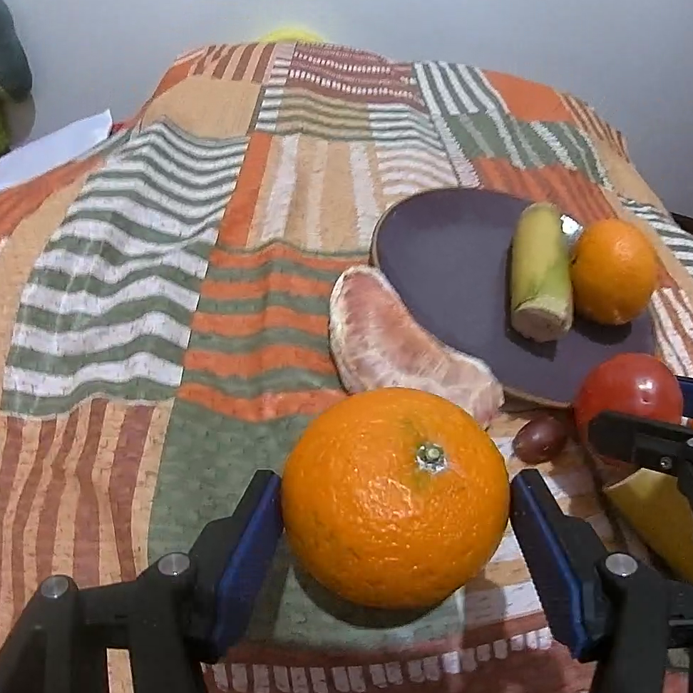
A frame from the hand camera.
**Question:** Considering only the orange located at x=396, y=486 and the peeled pomelo segment located at x=381, y=348, is the orange located at x=396, y=486 in the foreground or the background?
(1) the foreground (2) the background
**Answer:** (1) the foreground

**Question:** When painting this scene from back to front, would the peeled pomelo segment located at x=381, y=348 be painted after the orange located at x=396, y=486?
(1) no (2) yes
**Answer:** (1) no

